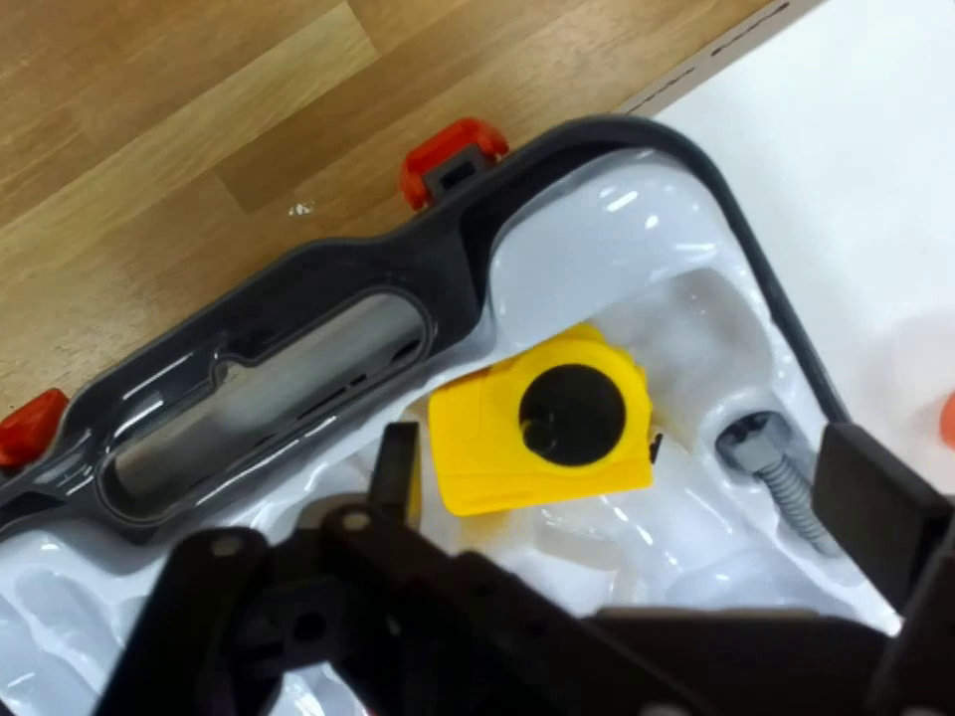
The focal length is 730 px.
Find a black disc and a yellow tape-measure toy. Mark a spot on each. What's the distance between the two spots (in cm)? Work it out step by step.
Black disc: pixel (576, 416), depth: about 19.8 cm
Yellow tape-measure toy: pixel (510, 438), depth: about 19.7 cm
Offset in the image plane: about 1.9 cm
Depth offset = 19.8 - 19.7 = 0.1 cm
Total distance = sqrt(offset in the image plane^2 + depth offset^2) = sqrt(1.9^2 + 0.1^2) = 1.9 cm
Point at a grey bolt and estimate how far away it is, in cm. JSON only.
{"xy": [780, 478], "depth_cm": 20.9}
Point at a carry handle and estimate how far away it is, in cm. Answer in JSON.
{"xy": [256, 313], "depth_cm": 18.7}
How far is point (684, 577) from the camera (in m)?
0.246
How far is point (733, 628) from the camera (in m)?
0.094
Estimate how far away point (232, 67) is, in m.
0.307
